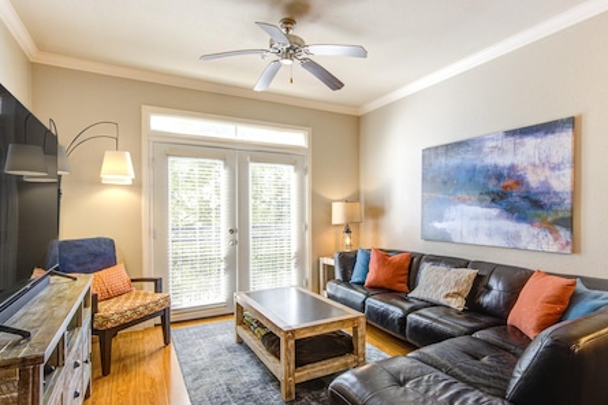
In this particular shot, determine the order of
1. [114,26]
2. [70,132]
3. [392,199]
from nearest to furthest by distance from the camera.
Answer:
[114,26] < [70,132] < [392,199]

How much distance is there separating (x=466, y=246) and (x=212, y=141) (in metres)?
3.06

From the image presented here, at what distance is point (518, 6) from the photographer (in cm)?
246

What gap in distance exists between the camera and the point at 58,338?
1.40 m

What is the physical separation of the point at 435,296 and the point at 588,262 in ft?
3.85

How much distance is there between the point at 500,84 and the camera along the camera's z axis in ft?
9.94

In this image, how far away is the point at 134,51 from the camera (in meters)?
3.40

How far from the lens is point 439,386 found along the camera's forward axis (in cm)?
154

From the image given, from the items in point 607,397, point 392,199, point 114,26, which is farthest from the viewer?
point 392,199

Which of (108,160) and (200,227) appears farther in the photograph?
(200,227)

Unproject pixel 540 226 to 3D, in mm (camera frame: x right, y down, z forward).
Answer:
(1949, 199, 2658)

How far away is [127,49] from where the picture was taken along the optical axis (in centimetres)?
337

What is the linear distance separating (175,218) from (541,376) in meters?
3.63

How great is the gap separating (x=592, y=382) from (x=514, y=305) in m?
1.30

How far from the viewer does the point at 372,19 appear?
271cm

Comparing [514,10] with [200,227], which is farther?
[200,227]

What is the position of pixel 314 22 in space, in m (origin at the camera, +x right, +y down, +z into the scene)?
(0.10, -1.43, 2.78)

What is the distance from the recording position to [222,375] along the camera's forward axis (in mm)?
2605

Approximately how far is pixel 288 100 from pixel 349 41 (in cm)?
161

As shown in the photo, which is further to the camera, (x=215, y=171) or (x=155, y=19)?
(x=215, y=171)

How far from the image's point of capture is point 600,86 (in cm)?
234

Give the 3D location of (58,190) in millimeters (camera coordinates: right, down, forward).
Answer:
(-1737, -76, 2580)

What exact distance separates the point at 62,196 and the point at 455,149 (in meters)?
3.96
